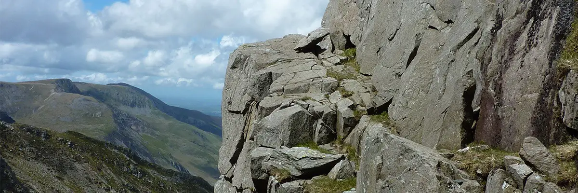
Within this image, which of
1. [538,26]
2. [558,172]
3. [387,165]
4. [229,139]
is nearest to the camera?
[558,172]

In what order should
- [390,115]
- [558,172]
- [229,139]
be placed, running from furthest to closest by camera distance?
[229,139], [390,115], [558,172]

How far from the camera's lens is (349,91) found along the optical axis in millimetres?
25938

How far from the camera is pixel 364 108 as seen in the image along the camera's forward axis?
23703 millimetres

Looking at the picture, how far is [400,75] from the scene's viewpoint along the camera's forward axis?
22656 millimetres

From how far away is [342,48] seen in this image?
33.7m

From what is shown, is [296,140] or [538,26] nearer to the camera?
[538,26]

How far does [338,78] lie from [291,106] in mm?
4816

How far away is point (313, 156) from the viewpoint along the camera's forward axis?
21250mm

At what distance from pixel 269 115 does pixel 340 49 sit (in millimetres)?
11321

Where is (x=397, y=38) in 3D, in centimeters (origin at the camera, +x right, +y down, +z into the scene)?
(703, -375, 2427)

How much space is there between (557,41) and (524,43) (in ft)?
3.92

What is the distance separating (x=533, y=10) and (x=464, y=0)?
6099 mm

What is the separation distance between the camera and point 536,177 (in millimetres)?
10273

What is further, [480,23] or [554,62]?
[480,23]

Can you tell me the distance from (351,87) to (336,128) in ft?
12.7

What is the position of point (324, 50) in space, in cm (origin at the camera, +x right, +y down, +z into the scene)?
(334, -430, 3541)

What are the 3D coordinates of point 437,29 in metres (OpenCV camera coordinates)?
(8.11, -3.68, 20.55)

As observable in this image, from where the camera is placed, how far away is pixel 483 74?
1422 cm

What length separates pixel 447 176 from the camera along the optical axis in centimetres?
1234

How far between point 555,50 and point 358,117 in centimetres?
1288

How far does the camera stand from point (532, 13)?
41.5ft

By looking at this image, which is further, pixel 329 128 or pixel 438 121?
pixel 329 128
